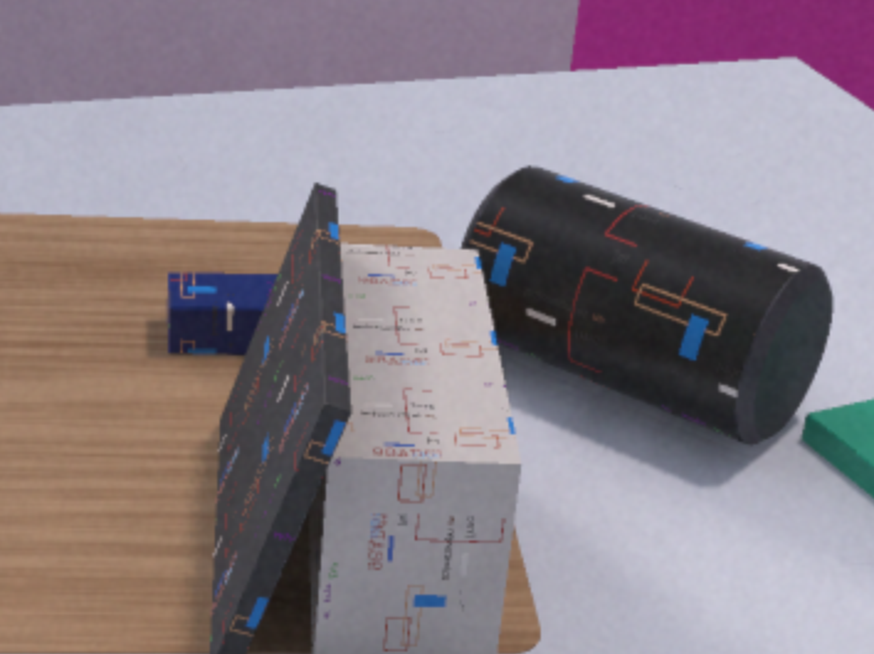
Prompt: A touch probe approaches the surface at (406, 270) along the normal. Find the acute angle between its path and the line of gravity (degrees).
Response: 0°.

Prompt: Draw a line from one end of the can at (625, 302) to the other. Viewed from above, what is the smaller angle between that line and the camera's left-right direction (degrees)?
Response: 35°.

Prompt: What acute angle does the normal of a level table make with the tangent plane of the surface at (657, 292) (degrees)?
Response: 37°.

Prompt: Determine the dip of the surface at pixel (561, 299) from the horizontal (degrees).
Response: 77°.

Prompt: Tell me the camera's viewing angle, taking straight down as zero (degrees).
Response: 62°.

